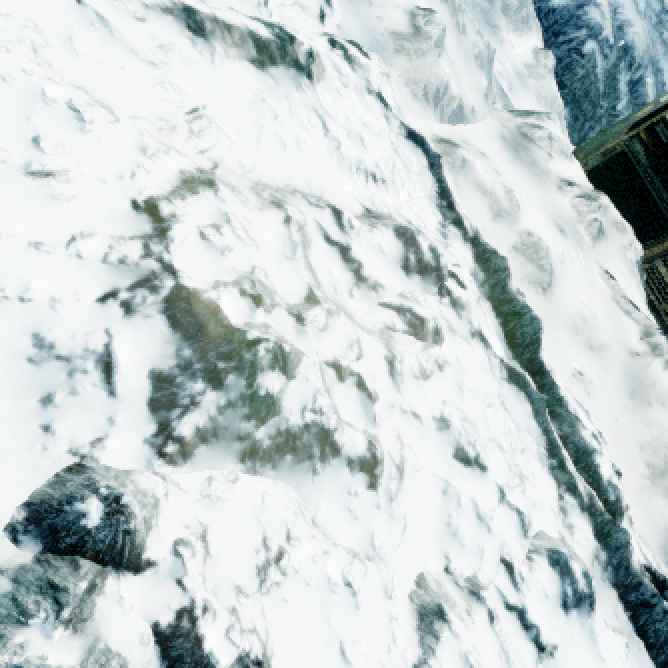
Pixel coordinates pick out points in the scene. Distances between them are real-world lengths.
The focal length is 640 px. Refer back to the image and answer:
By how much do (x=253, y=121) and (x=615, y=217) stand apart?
617 cm

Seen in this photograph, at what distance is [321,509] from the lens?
9.33ft

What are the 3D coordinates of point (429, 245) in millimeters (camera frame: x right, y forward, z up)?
(693, 4731, 679)

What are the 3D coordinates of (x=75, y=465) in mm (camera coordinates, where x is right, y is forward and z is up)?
(-823, 2028, -405)

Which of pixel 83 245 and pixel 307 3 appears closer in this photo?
pixel 83 245

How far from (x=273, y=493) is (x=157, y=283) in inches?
38.3

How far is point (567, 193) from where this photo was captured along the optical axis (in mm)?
8276

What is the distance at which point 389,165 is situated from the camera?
5387 millimetres

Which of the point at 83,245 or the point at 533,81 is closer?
the point at 83,245

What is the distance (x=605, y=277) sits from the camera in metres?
7.87

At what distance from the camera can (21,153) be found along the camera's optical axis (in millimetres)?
2325

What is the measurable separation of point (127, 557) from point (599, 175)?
9.10 m

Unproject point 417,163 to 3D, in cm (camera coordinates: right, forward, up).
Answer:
(77, 593, 163)

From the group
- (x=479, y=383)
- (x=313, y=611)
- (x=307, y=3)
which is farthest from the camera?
(x=307, y=3)

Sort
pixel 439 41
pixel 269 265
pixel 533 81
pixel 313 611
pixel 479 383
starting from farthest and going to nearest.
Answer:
pixel 533 81 > pixel 439 41 > pixel 479 383 > pixel 269 265 > pixel 313 611

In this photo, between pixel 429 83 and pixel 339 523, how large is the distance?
5.23 metres

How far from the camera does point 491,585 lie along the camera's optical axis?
3679 mm

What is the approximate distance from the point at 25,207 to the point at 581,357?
573cm

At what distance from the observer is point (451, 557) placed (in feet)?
11.6

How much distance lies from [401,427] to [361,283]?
37.0 inches

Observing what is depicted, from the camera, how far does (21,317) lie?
2.11 metres

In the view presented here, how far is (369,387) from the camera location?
3420 mm

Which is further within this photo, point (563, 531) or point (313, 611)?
point (563, 531)
